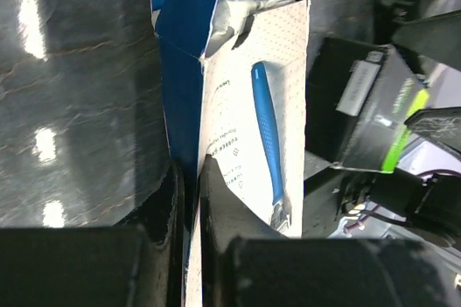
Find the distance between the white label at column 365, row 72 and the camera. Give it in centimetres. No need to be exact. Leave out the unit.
25
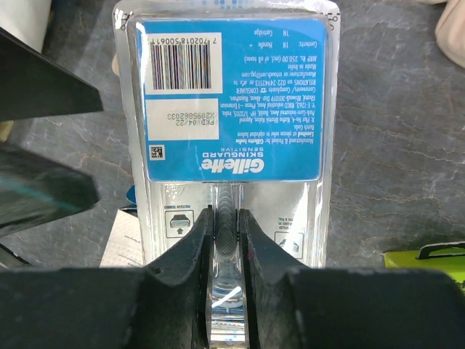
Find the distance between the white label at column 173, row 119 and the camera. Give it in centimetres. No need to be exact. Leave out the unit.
13
